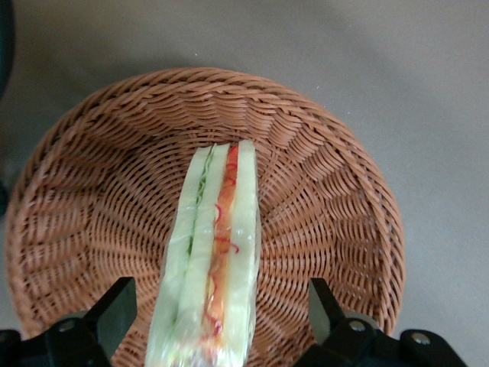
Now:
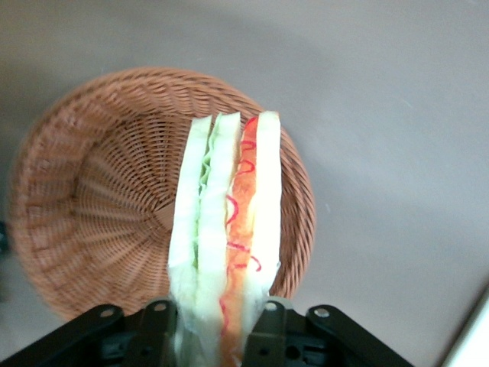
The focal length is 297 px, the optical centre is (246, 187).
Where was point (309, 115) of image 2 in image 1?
[413, 200]
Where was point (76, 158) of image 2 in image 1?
[122, 146]
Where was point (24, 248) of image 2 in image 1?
[13, 237]
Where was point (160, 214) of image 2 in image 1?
hidden
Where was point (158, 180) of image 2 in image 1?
hidden
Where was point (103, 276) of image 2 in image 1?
[93, 293]
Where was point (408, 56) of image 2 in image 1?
out of view
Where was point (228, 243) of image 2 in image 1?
moved
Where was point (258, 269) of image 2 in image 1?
moved
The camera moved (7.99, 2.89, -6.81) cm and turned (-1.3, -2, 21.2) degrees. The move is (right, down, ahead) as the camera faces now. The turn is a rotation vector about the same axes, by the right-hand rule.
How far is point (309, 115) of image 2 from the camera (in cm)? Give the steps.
In image 1: (413, 200)
Lens distortion: small
With the camera's turn undone = (413, 200) rotated by (1.3, 2, -21.2) degrees = (419, 129)
Disparity in x = 419 − 309 = 110 px
Pixels from centre = 419 − 246 = 173 px
Depth = (focal length × move right − pixels from centre × move ahead) ÷ disparity = (297 × 7.99 − 173 × (-6.81)) ÷ 110 = (2373.03 − (-1178.13)) ÷ 110 = 3551.16 ÷ 110 = 32.3 cm
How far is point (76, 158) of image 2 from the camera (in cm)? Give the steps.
In image 1: (122, 146)
Lens distortion: small
With the camera's turn undone = (122, 146) rotated by (1.3, 2, -21.2) degrees = (126, 185)
Disparity in x = 126 − 76 = 50 px
Pixels from centre = 126 − 246 = -120 px
Depth = (focal length × move right − pixels from centre × move ahead) ÷ disparity = (297 × 7.99 − (-120) × (-6.81)) ÷ 50 = (2373.03 − 817.2) ÷ 50 = 1555.83 ÷ 50 = 31.1 cm
